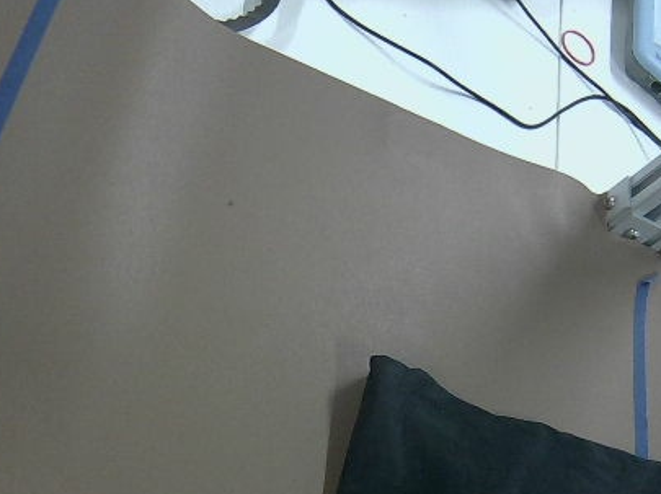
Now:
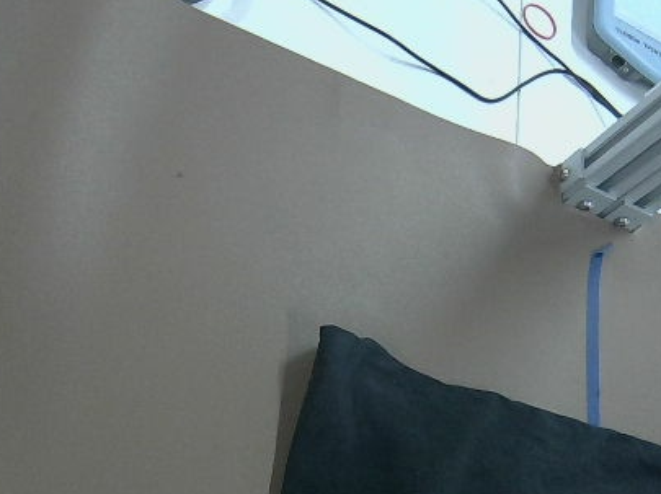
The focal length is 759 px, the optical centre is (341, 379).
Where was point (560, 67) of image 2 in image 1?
[599, 93]
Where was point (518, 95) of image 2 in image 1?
[557, 121]
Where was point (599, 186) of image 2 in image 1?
[646, 215]
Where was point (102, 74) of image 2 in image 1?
[155, 102]
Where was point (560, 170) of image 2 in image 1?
[606, 198]
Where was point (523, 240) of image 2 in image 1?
[569, 268]
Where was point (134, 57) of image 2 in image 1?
[187, 86]
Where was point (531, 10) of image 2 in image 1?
[569, 36]
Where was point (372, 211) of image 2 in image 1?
[420, 239]
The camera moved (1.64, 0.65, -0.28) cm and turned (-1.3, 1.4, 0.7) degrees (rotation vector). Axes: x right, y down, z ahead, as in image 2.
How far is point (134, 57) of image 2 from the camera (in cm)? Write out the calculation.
In image 1: (187, 86)
Lens distortion: small
Corrected for the turn = (187, 86) rotated by (1.3, -1.4, -0.7) degrees = (162, 66)
Disparity in x = 162 - 134 = 28 px
Pixels from centre = 162 - 341 = -179 px
Depth = (focal length * move right - pixels from centre * move ahead) / disparity = (759 * 1.64 - (-179) * (-0.28)) / 28 = (1244.76 - 50.12) / 28 = 1194.64 / 28 = 42.7 cm
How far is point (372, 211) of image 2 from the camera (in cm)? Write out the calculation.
In image 1: (420, 239)
Lens distortion: small
Corrected for the turn = (420, 239) rotated by (1.3, -1.4, -0.7) degrees = (400, 221)
Disparity in x = 400 - 372 = 28 px
Pixels from centre = 400 - 341 = 59 px
Depth = (focal length * move right - pixels from centre * move ahead) / disparity = (759 * 1.64 - 59 * (-0.28)) / 28 = (1244.76 - (-16.52)) / 28 = 1261.28 / 28 = 45.0 cm
